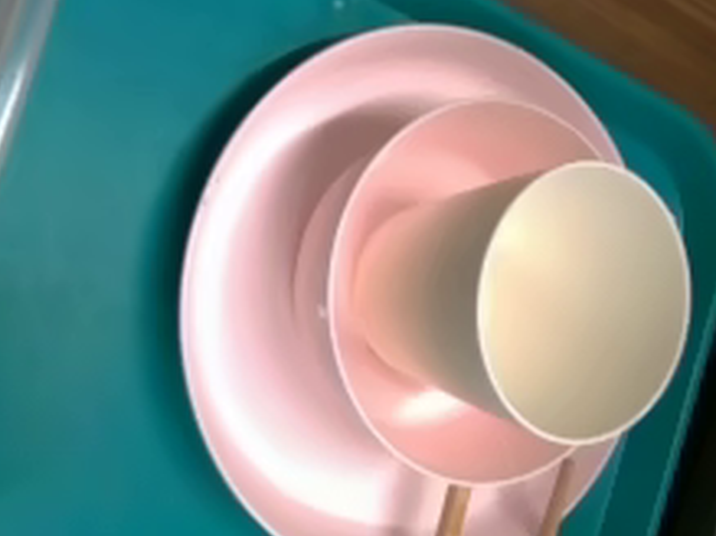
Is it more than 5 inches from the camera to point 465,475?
yes
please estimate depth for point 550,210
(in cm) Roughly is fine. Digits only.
29
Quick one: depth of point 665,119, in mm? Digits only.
415
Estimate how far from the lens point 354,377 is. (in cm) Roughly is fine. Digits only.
31
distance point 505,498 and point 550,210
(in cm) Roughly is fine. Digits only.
14
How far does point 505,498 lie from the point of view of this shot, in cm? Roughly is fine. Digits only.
38
